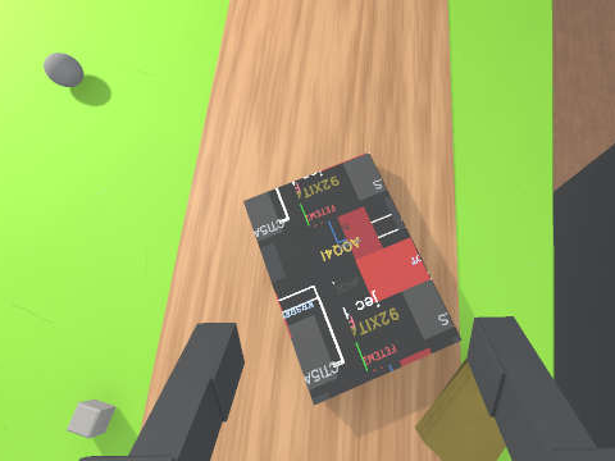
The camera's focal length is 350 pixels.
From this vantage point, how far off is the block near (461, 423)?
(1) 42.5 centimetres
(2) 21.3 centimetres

(2) 21.3 centimetres

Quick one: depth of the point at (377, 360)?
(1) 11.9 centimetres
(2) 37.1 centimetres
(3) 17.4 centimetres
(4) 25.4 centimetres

(4) 25.4 centimetres

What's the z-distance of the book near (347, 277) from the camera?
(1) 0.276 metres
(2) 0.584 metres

(1) 0.276 metres

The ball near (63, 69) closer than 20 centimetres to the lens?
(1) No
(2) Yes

(1) No

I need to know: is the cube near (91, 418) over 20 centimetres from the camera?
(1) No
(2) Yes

(2) Yes

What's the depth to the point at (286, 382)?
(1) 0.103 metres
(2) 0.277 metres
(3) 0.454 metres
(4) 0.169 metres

(2) 0.277 metres

